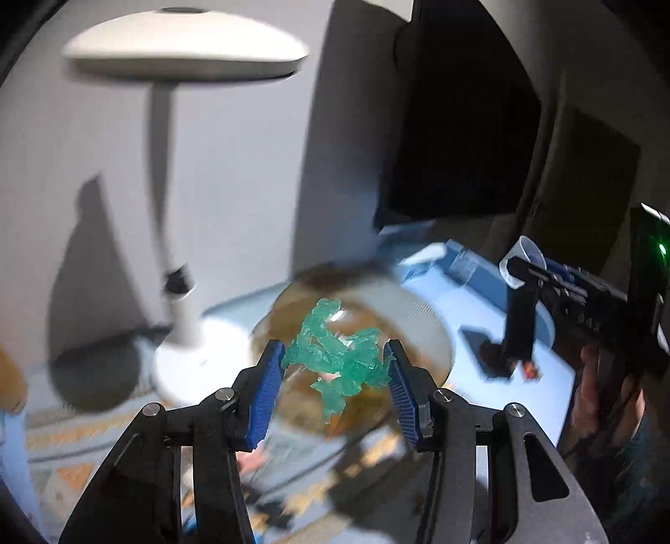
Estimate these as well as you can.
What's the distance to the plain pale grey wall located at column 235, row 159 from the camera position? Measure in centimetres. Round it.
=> 30 centimetres
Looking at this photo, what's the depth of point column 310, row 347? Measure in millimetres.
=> 109 millimetres
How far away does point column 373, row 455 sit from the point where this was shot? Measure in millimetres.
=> 259 millimetres
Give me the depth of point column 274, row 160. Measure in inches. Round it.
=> 13 inches
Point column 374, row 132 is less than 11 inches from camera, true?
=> no
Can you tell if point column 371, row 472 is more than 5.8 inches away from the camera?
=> yes
